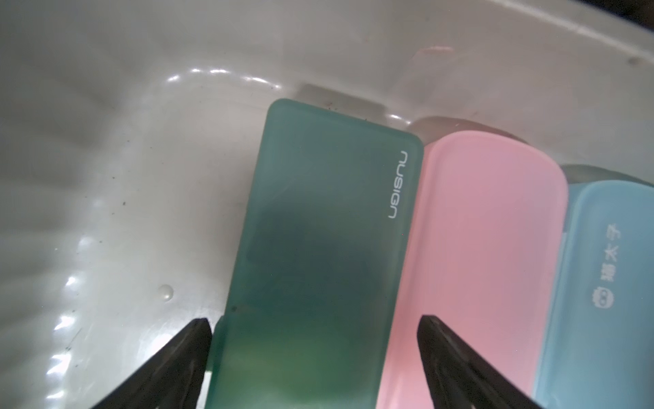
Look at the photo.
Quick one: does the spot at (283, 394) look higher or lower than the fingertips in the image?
lower

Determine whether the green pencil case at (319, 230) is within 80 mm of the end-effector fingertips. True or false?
true

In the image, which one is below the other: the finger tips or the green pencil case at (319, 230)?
the finger tips

